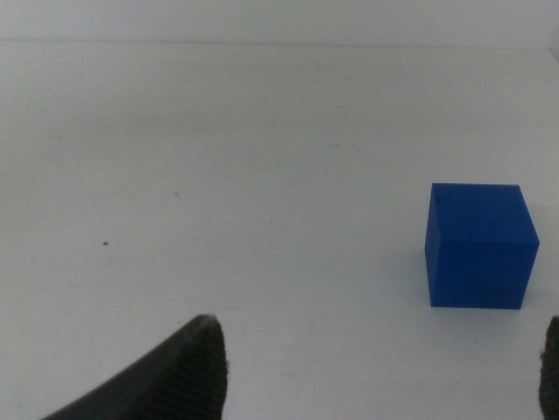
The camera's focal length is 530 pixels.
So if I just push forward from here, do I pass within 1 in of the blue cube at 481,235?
no

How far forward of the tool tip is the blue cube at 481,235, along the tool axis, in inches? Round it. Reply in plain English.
To be level with the blue cube at 481,235, the gripper must still advance 6 in.

